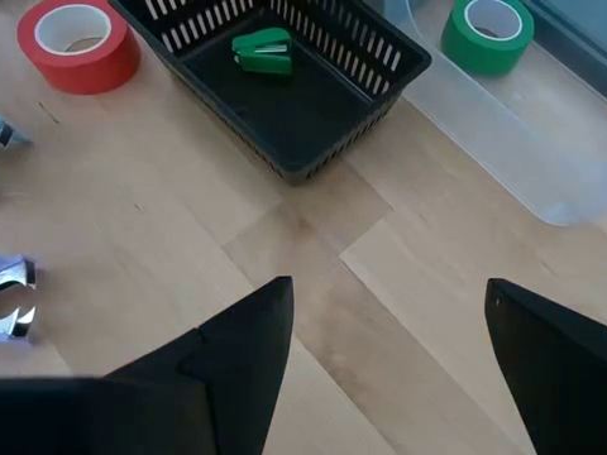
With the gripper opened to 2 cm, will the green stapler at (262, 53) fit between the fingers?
no
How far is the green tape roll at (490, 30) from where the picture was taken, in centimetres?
That's 30 cm.
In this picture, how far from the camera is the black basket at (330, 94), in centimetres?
I'd estimate 29 cm.
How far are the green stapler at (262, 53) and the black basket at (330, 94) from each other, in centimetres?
approx 5 cm
